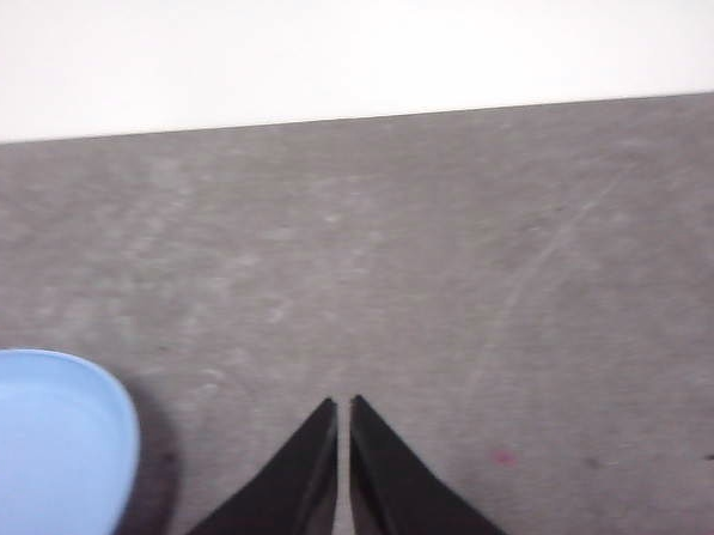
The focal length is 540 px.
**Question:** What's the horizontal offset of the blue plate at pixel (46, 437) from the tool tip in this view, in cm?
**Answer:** left: 14.8 cm

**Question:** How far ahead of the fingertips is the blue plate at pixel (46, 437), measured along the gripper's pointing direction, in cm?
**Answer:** about 12.2 cm

